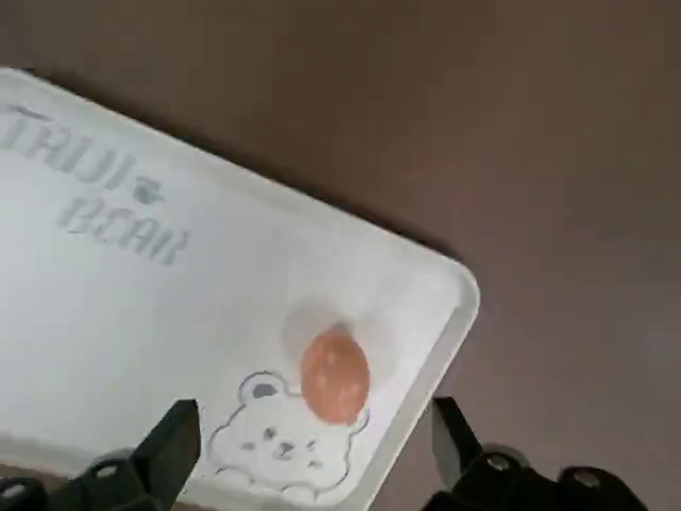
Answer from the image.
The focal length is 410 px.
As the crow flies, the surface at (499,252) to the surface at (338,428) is 16.3 cm.
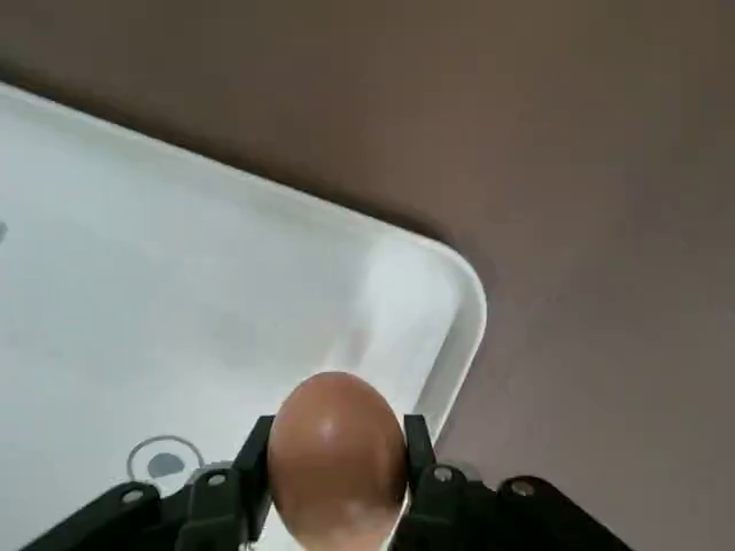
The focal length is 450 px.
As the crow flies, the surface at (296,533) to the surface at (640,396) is 17.3 cm.
